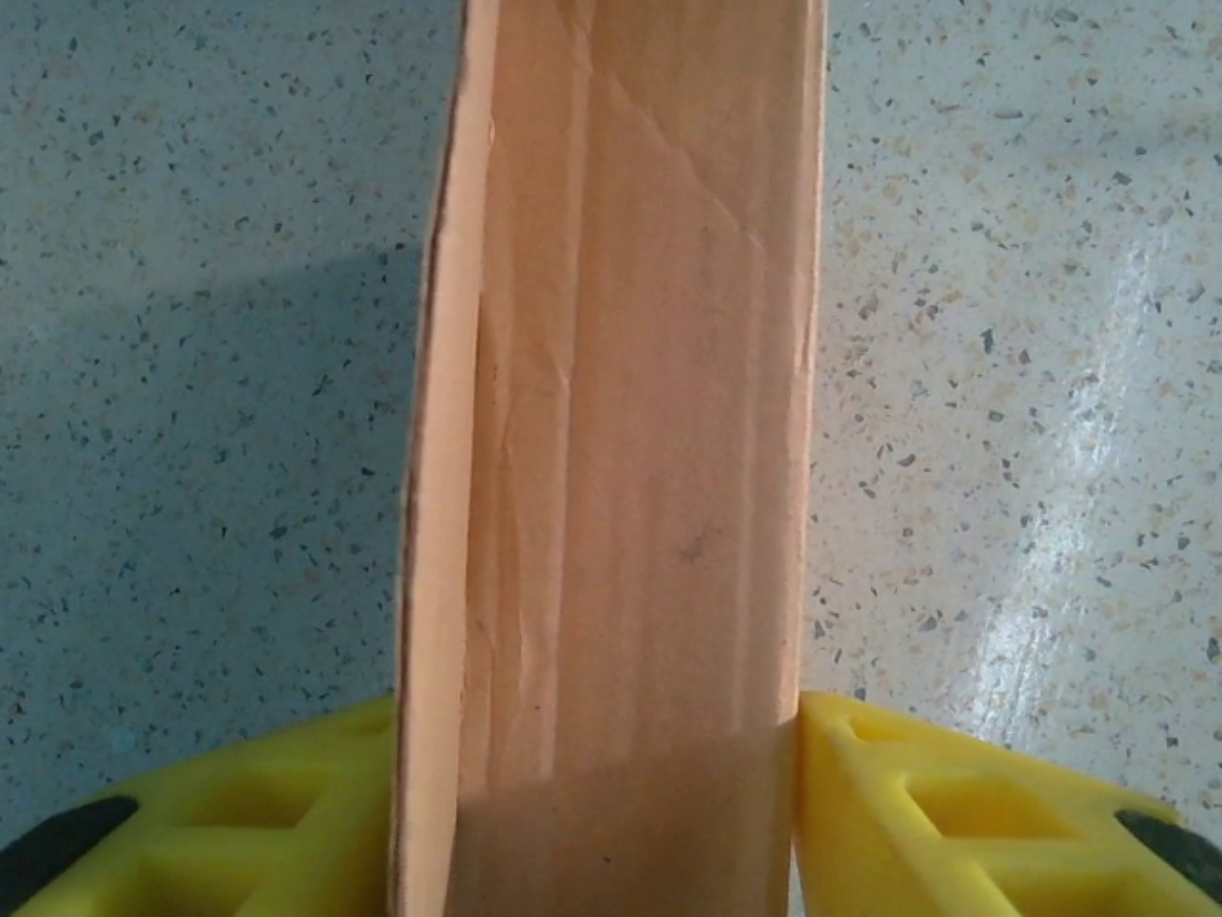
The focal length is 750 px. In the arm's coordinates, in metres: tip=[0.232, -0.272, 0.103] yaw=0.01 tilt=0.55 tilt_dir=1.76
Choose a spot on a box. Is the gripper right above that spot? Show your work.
Box: at (604, 482)
Where the gripper would land: (621, 730)
Gap right in the image ≈ -0.001 m
Gap up in the image ≈ 0.030 m
Image right, in the arm's axes = (cos(yaw), sin(yaw)) = (cos(0.01), sin(0.01)) = (1.000, 0.010)
Image up, in the arm's axes = (-sin(yaw), cos(yaw)) = (-0.010, 1.000)
Move = gap right × image right + gap up × image up = -0.001 × (1.000, 0.010) + 0.030 × (-0.010, 1.000) = (-0.001, 0.030) m
Target = tip + move = (0.232, -0.272) + (-0.001, 0.030) = (0.231, -0.242) m
Length of the move = √((-0.001)² + 0.030²) = 0.030 m
Lined up (within 0.02 m)? 0.030 ≥ 0.02, so no
